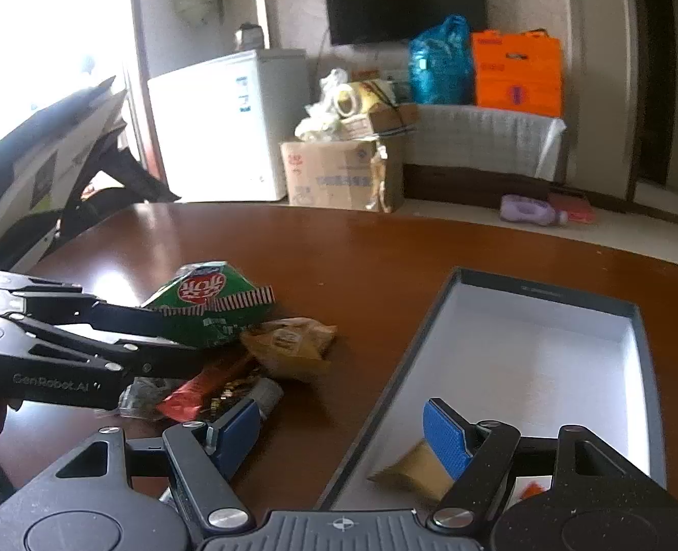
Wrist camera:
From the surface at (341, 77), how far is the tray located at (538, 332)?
159 cm

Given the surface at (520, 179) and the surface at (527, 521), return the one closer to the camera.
the surface at (527, 521)

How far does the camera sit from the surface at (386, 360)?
29 cm

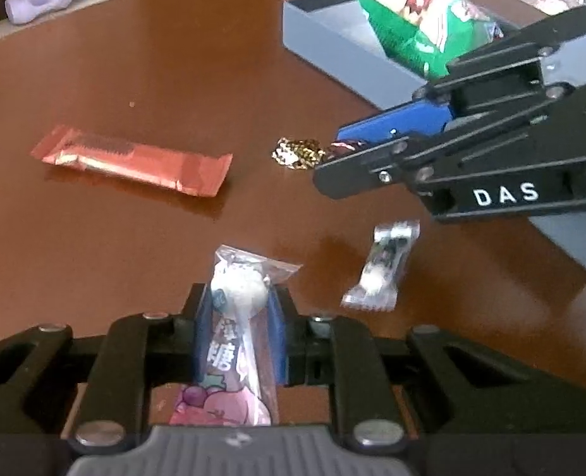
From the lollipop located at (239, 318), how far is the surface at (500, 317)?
14 cm

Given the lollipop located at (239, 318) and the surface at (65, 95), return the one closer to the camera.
the lollipop located at (239, 318)

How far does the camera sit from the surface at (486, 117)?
15 cm

